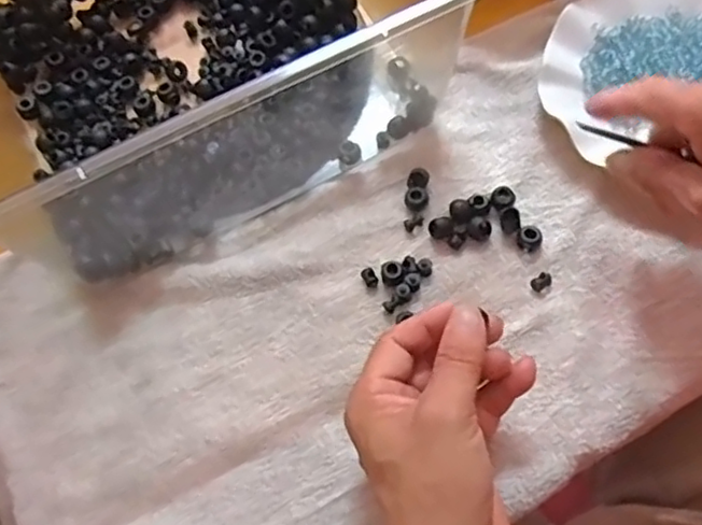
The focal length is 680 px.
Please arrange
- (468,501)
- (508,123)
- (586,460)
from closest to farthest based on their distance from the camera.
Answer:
(468,501) → (586,460) → (508,123)

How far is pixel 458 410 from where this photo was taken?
304 mm

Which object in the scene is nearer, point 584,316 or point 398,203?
point 584,316

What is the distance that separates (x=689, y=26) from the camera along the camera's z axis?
0.472 m

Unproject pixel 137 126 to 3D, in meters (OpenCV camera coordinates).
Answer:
(-0.152, -0.097, 0.487)

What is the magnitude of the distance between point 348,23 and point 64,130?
0.217 meters

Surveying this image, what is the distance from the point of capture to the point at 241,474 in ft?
1.266

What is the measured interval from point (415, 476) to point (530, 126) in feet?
0.855

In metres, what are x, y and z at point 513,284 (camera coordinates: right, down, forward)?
(0.099, 0.014, 0.418)

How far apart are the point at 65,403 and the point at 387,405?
208 mm

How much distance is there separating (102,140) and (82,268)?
0.374 feet

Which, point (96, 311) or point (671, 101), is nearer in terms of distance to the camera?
point (671, 101)

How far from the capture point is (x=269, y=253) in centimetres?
43.8

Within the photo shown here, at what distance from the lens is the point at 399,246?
434 millimetres

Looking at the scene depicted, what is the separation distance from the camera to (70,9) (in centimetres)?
52.5

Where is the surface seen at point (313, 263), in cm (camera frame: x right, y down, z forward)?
(-2.4, 0.0, 43.4)

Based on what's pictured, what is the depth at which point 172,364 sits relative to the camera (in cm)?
41.7

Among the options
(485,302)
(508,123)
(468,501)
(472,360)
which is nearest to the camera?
(468,501)

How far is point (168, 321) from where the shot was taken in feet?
1.403

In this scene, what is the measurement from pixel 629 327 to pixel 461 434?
0.157m

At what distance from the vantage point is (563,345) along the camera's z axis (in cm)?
39.8

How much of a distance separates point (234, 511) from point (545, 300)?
0.217 metres

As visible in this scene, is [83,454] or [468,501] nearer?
[468,501]
